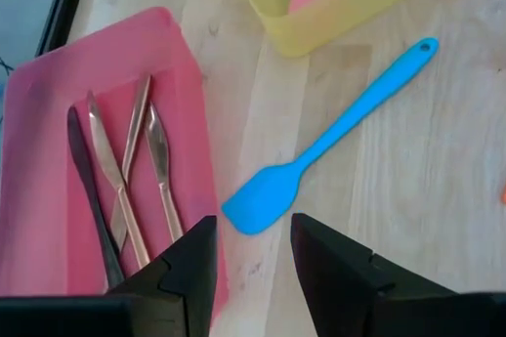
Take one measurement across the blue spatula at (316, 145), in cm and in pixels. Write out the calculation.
Real size ≈ 20.5 cm
Edge pixels: (235, 227), (424, 38)
Size in the image = √((424 - 235)² + (227 - 38)²) = 267 px
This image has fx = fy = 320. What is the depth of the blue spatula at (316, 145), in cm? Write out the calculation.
Depth = focal length · real size / size in the image = 320 · 20.5 / 267 = 24.6 cm
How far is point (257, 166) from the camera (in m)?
0.27
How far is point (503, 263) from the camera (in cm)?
19.5
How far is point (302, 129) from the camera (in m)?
0.26
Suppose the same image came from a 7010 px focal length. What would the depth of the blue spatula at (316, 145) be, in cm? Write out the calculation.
Depth = focal length · real size / size in the image = 7010 · 20.5 / 267 = 538.2 cm
